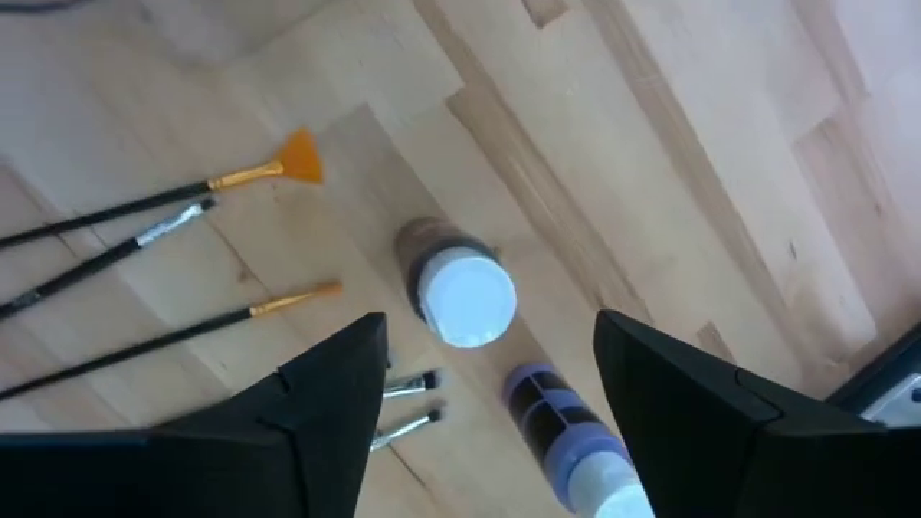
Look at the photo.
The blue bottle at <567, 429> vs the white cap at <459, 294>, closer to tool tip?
the white cap
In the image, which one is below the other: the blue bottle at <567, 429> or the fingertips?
the blue bottle at <567, 429>
